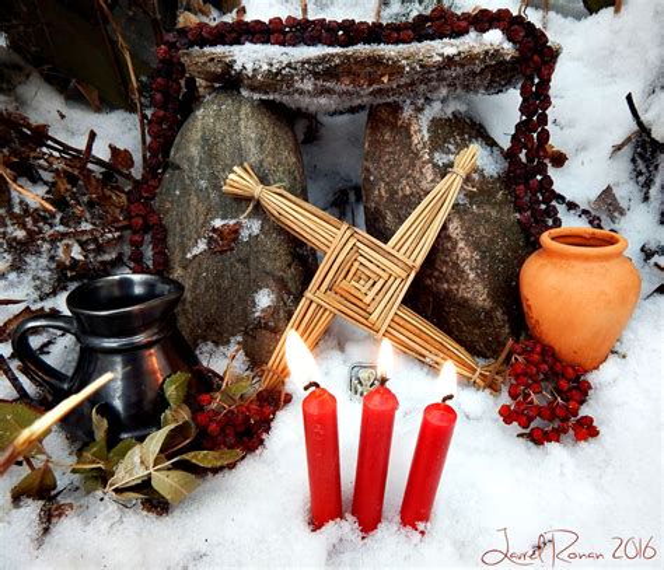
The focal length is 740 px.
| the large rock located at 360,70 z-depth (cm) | 53.3 |
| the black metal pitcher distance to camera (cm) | 45.9 |
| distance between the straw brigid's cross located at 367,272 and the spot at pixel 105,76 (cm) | 32.4 |
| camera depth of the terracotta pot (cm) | 51.7 |
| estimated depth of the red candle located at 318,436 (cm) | 40.5 |
